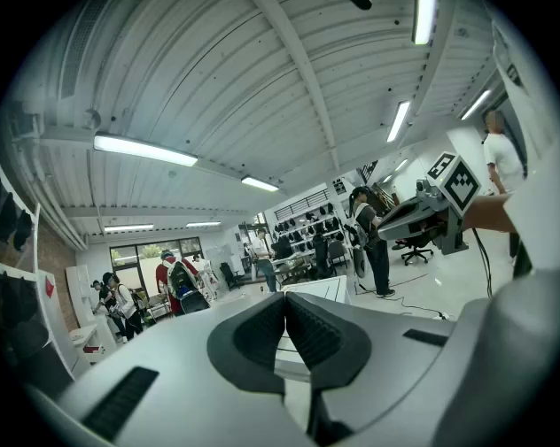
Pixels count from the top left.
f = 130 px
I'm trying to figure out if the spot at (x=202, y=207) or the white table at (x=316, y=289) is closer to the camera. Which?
the white table at (x=316, y=289)
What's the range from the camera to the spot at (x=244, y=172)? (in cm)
287.0 cm
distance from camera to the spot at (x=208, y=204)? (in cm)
382.3 cm
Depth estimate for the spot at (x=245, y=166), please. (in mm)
2683 mm
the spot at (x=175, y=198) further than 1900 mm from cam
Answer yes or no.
yes
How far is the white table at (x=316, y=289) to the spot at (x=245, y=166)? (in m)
2.640 m
